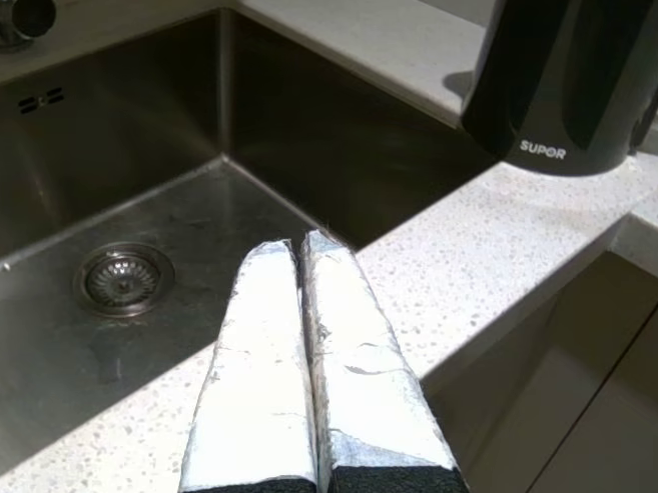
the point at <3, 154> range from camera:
25.5 in
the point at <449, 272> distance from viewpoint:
18.2 in
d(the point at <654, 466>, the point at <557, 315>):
6.7 in
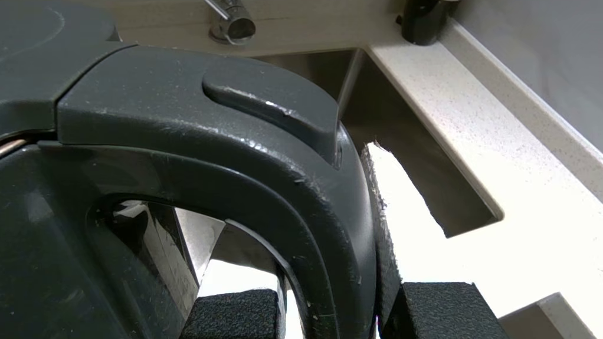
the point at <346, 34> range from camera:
28.7 in
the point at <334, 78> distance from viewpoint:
29.7 in
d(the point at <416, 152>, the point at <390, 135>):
2.8 in
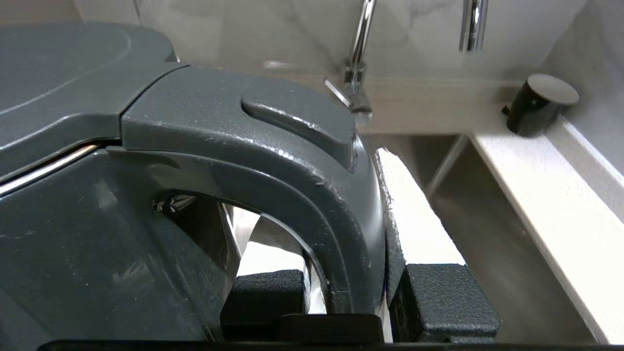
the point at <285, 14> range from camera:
20.1 in
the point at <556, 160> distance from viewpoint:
23.5 in
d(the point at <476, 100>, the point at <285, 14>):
17.5 in
